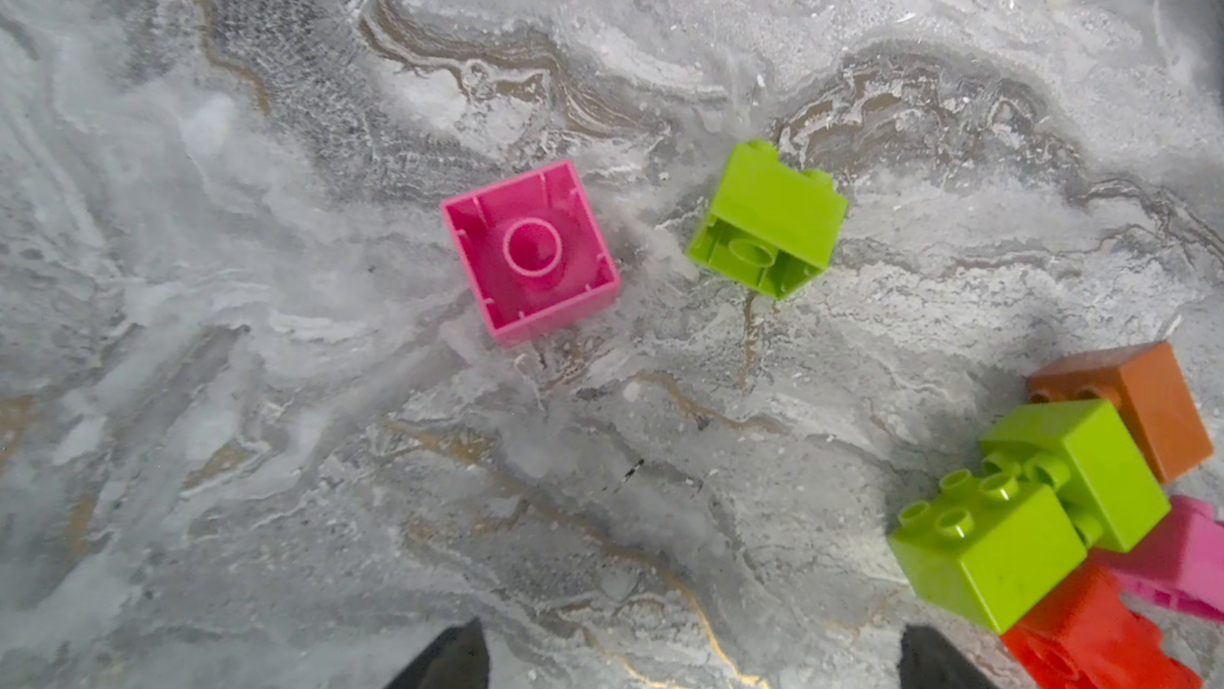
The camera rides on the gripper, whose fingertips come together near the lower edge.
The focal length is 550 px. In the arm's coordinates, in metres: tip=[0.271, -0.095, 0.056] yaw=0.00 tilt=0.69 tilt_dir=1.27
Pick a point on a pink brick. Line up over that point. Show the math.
Pink brick: pixel (522, 227)
Spot straight below the gripper: (649, 594)
Offset right in the image: about -0.034 m
Offset up in the image: about 0.082 m
Image right, in the arm's axes = (cos(yaw), sin(yaw)) = (cos(0.00), sin(0.00)) = (1.000, 0.000)
Image up, in the arm's axes = (-sin(yaw), cos(yaw)) = (0.000, 1.000)
Move = offset right * image right + offset up * image up = -0.034 * (1.000, 0.000) + 0.082 * (0.000, 1.000) = (-0.034, 0.082) m
New position = tip + move = (0.271, -0.095) + (-0.034, 0.082) = (0.237, -0.013) m
Length of the move = sqrt((-0.034)^2 + 0.082^2) = 0.089 m
Lined up before the move (within 0.02 m)? 0.089 >= 0.02, so no
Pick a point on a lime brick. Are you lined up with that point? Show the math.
Lime brick: pixel (1064, 444)
Spot straight below the gripper: (649, 594)
Offset right in the image: about 0.100 m
Offset up in the image: about 0.035 m
Image right, in the arm's axes = (cos(yaw), sin(yaw)) = (cos(0.00), sin(0.00)) = (1.000, 0.000)
Image up, in the arm's axes = (-sin(yaw), cos(yaw)) = (0.000, 1.000)
Move = offset right * image right + offset up * image up = 0.100 * (1.000, 0.000) + 0.035 * (0.000, 1.000) = (0.100, 0.035) m
New position = tip + move = (0.271, -0.095) + (0.100, 0.035) = (0.371, -0.060) m
Length of the move = sqrt(0.100^2 + 0.035^2) = 0.106 m
Lined up (within 0.02 m)? 0.106 >= 0.02, so no
